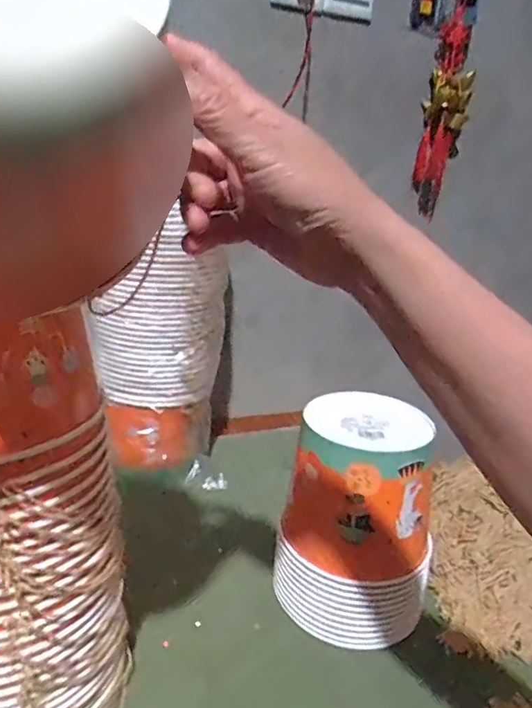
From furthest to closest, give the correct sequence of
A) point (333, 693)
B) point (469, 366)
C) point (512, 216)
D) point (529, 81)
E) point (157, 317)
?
point (512, 216), point (529, 81), point (157, 317), point (333, 693), point (469, 366)

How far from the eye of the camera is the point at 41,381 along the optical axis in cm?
33.2

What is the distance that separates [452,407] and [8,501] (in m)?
0.262

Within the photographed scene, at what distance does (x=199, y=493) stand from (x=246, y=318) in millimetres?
321

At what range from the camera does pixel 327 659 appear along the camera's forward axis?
0.510 metres

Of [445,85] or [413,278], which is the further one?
[445,85]

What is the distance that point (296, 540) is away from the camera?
1.774 ft

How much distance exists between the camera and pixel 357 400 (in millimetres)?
584

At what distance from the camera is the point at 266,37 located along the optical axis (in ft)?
2.748

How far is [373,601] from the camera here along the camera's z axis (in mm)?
512

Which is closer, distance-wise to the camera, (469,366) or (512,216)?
(469,366)

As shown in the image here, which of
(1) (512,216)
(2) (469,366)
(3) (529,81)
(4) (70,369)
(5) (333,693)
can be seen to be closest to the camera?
(2) (469,366)

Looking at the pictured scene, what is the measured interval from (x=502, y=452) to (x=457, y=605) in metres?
0.398

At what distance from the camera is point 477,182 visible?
4.167 feet

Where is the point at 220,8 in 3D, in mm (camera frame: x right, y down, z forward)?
(-72, -549, 854)

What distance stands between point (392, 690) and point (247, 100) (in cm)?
50.0

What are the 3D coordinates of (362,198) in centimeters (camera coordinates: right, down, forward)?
(4.5, -7.2, 24.9)

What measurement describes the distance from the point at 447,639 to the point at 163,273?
511mm

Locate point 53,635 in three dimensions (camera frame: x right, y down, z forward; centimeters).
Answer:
(-14.8, 19.6, 37.2)

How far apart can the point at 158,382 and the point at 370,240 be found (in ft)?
1.660

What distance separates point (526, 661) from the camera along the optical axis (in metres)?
0.532

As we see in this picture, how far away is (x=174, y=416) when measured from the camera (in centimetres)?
72.6

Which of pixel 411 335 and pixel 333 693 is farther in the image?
pixel 333 693
